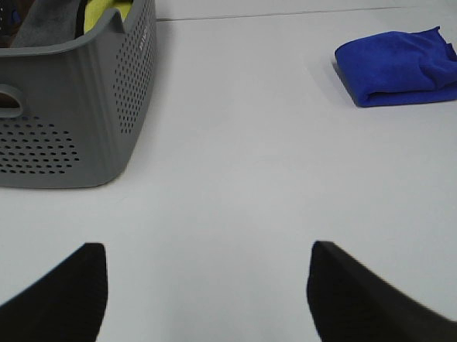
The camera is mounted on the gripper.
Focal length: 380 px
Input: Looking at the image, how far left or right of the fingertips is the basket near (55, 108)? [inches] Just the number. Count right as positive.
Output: -5.2
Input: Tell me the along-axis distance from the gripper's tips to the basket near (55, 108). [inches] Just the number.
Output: 9.4
